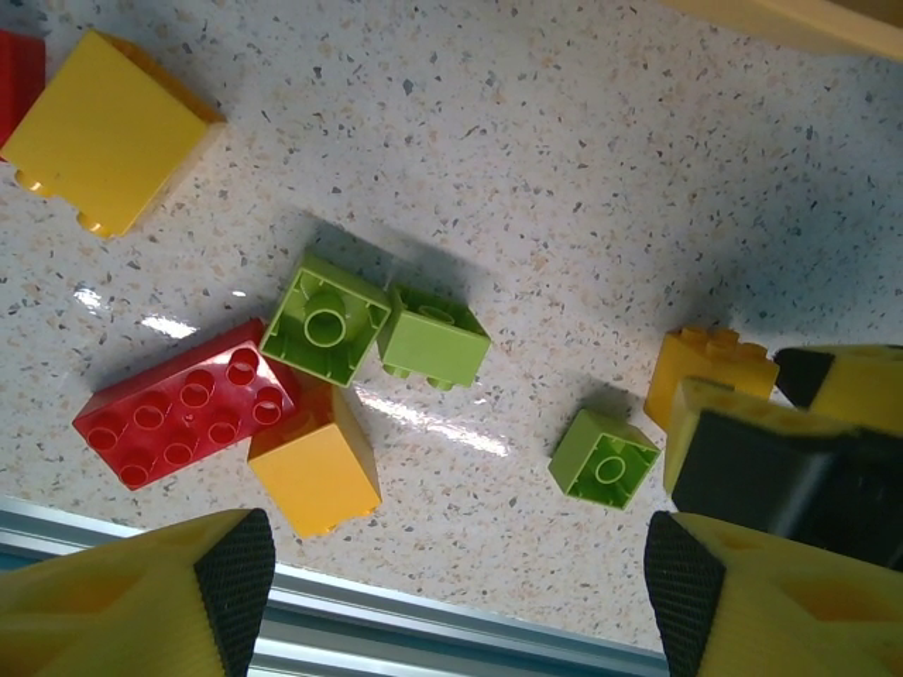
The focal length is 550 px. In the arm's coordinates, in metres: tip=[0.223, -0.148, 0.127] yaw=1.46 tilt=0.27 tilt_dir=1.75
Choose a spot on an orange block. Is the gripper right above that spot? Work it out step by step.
Orange block: at (713, 356)
Where the gripper would land: (389, 344)
Gap right in the image ≈ 0.123 m
Gap up in the image ≈ -0.020 m
Image right, in the arm's axes = (cos(yaw), sin(yaw)) = (cos(1.46), sin(1.46)) = (0.111, 0.994)
Image up, in the arm's axes = (-sin(yaw), cos(yaw)) = (-0.994, 0.111)
Move = gap right · image right + gap up · image up = 0.123 · (0.111, 0.994) + (-0.020) · (-0.994, 0.111) = (0.034, 0.120) m
New position = tip + move = (0.223, -0.148) + (0.034, 0.120) = (0.257, -0.028) m
Length of the move = √(0.034² + 0.120²) = 0.125 m
Lined up (within 0.02 m)? 0.125 ≥ 0.02, so no
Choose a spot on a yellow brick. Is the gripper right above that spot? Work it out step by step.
Yellow brick: at (105, 141)
Where the gripper would land: (389, 344)
Gap right in the image ≈ -0.068 m
Gap up in the image ≈ 0.060 m
Image right, in the arm's axes = (cos(yaw), sin(yaw)) = (cos(1.46), sin(1.46)) = (0.111, 0.994)
Image up, in the arm's axes = (-sin(yaw), cos(yaw)) = (-0.994, 0.111)
Move = gap right · image right + gap up · image up = -0.068 · (0.111, 0.994) + 0.060 · (-0.994, 0.111) = (-0.067, -0.061) m
New position = tip + move = (0.223, -0.148) + (-0.067, -0.061) = (0.156, -0.209) m
Length of the move = √((-0.067)² + (-0.061)²) = 0.091 m
Lined up (within 0.02 m)? 0.091 ≥ 0.02, so no
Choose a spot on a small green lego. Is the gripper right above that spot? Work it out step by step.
Small green lego: at (603, 459)
Where the gripper would land: (389, 344)
Gap right in the image ≈ 0.084 m
Gap up in the image ≈ -0.063 m
Image right, in the arm's axes = (cos(yaw), sin(yaw)) = (cos(1.46), sin(1.46)) = (0.111, 0.994)
Image up, in the arm's axes = (-sin(yaw), cos(yaw)) = (-0.994, 0.111)
Move = gap right · image right + gap up · image up = 0.084 · (0.111, 0.994) + (-0.063) · (-0.994, 0.111) = (0.072, 0.077) m
New position = tip + move = (0.223, -0.148) + (0.072, 0.077) = (0.295, -0.071) m
Length of the move = √(0.072² + 0.077²) = 0.105 m
Lined up (within 0.02 m)? 0.105 ≥ 0.02, so no
